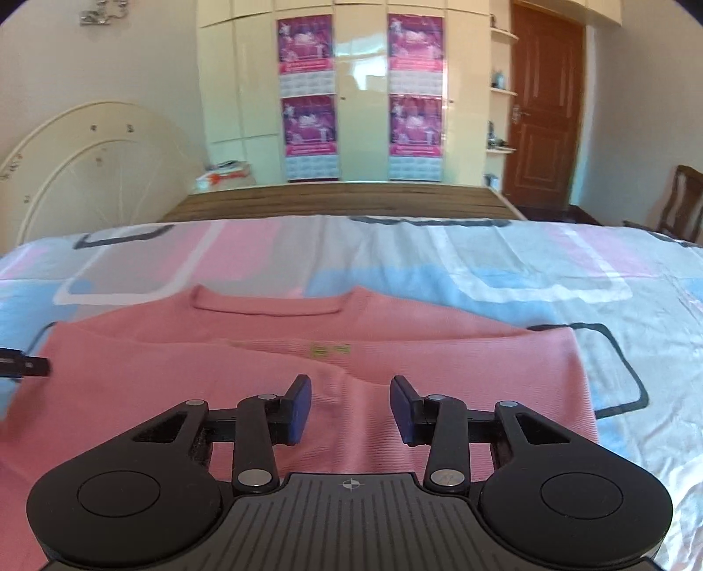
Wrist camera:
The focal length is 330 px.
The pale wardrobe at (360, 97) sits 1.9 m from the camera.
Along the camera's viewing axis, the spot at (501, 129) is 2.3 m out.
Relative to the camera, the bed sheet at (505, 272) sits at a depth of 0.3 m.
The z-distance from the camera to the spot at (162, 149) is 1.5 m.
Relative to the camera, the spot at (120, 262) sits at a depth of 0.4 m.
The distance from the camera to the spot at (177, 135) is 1.7 m.
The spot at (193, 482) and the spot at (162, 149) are 2.0 m apart.
